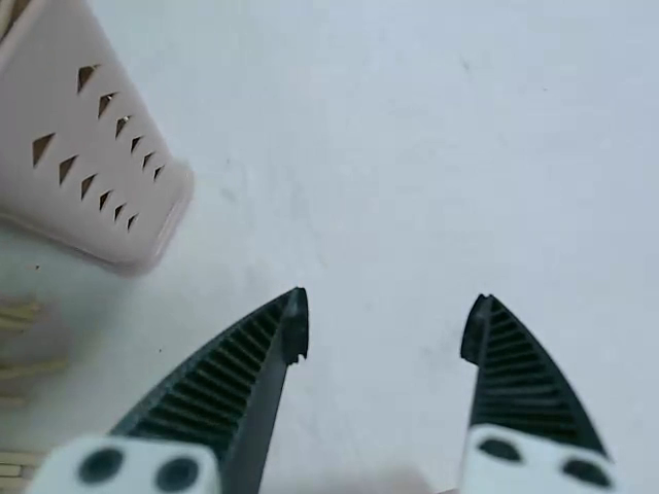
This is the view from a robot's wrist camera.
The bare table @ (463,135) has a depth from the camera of 300 mm.
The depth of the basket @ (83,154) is 163 mm.
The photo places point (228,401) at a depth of 91 mm.
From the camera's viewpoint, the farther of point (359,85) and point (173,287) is point (359,85).
